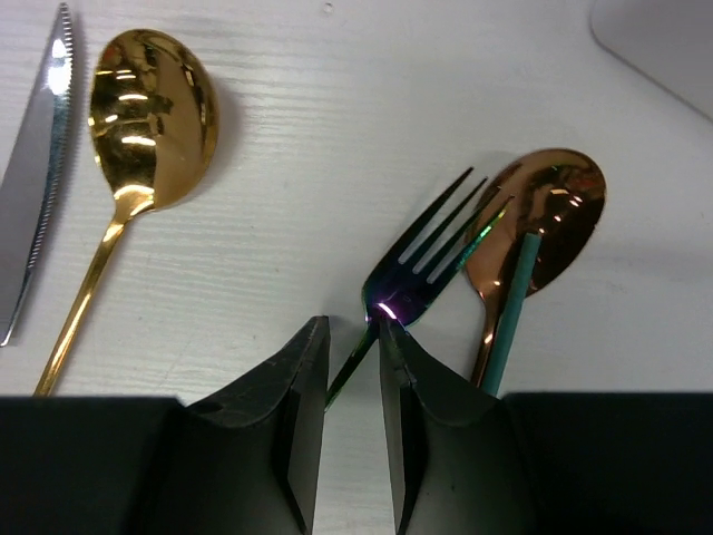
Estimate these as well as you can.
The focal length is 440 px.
Operator: Does the spot at (115, 210) lie beyond 0.3 metres of the camera? (Y/N)
Robot: N
Operator: Looking at this photo, what's the depth of the spot at (350, 402)? Use m. Leave out the unit.
Robot: 0.157
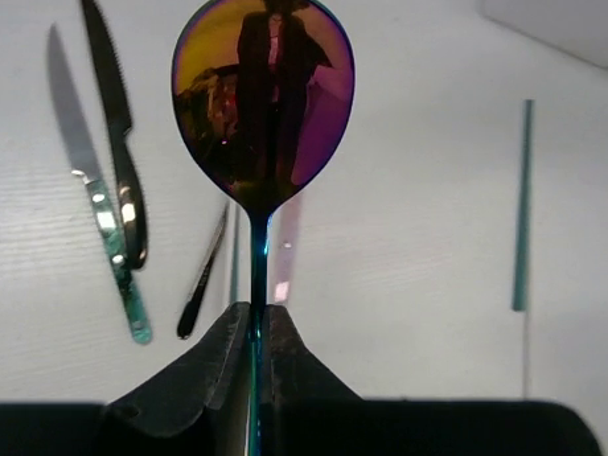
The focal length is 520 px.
Operator: Does the spot at (62, 385) lie beyond 0.7 metres of the camera? (Y/N)
Robot: N
Operator: Looking at this photo, what's the depth of the spot at (4, 76)? Use m. Leave out the unit.
Robot: 0.350
